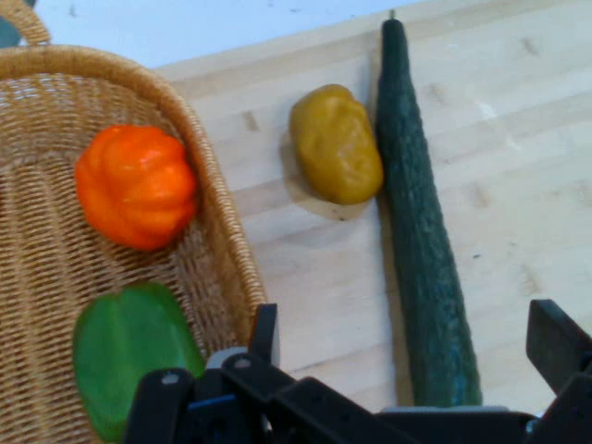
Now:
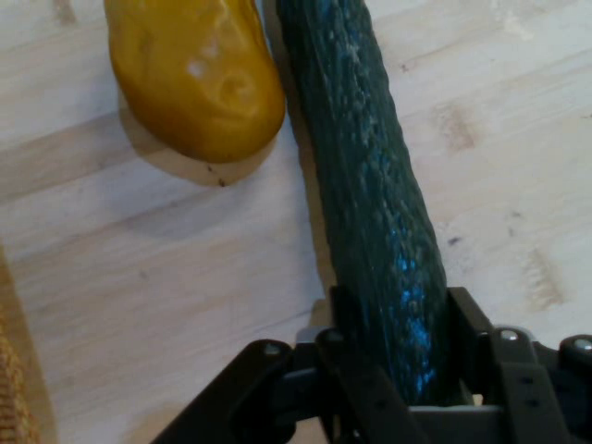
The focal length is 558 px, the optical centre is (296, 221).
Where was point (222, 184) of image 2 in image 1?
[341, 219]
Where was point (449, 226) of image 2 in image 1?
[473, 248]
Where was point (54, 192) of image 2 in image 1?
[247, 219]
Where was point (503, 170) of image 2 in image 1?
[504, 220]
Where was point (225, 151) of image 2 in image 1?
[352, 197]
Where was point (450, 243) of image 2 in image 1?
[473, 257]
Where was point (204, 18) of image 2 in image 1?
[347, 129]
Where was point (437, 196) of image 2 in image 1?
[467, 232]
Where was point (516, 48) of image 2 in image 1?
[511, 154]
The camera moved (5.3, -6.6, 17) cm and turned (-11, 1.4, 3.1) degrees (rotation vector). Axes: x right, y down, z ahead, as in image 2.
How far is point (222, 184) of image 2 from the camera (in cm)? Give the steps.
Match in image 1: (341, 219)
Lens distortion: small
Corrected for the turn = (341, 219) rotated by (11, -1.4, -3.1) degrees = (325, 108)
Shift in x = 325 - 222 = 103 px
Pixels from centre = 325 - 296 = 29 px
Depth = (focal length * move right - pixels from centre * move ahead) / shift = (558 * 5.3 - 29 * 17) / 103 = (2957.4 - 493) / 103 = 2464.4 / 103 = 23.9 cm
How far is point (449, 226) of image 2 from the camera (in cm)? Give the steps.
Match in image 1: (473, 248)
Lens distortion: small
Corrected for the turn = (473, 248) rotated by (11, -1.4, -3.1) degrees = (458, 131)
Shift in y = 131 - 226 = -95 px
Pixels from centre = 131 - 221 = -90 px
Depth = (focal length * move down - pixels from centre * move ahead) / shift = (558 * (-6.6) - (-90) * 17) / (-95) = (-3682.8 - (-1530)) / (-95) = -2152.8 / (-95) = 22.7 cm
